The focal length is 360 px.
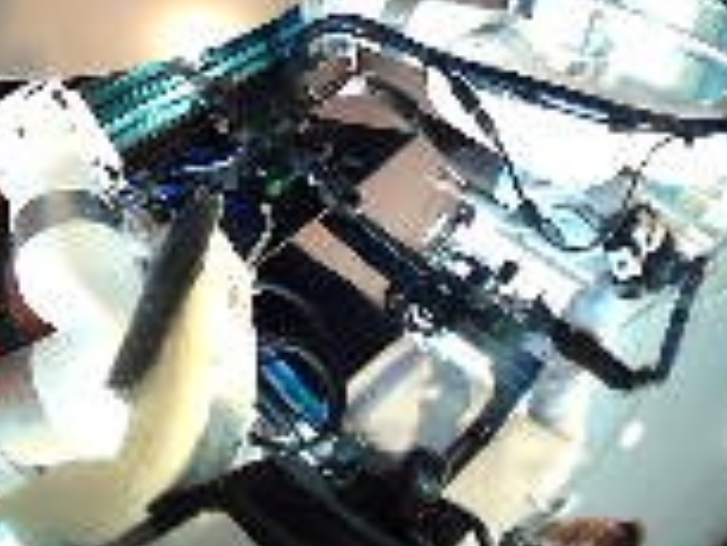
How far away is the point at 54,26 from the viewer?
15.8 cm

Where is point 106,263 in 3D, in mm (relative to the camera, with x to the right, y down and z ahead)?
(-169, 10, 220)

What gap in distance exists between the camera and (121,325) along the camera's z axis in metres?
0.197

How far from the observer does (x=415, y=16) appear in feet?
1.126

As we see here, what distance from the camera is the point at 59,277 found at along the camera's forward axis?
0.196m

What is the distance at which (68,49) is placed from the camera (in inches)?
7.10

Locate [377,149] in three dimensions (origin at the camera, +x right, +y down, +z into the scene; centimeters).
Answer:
(2.4, -16.9, 50.2)

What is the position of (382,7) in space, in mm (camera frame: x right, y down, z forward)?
(39, -309, 359)

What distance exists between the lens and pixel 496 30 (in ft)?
1.012

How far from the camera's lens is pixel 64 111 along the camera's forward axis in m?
0.259

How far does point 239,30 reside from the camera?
0.929 ft

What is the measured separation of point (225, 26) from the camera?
0.876 ft
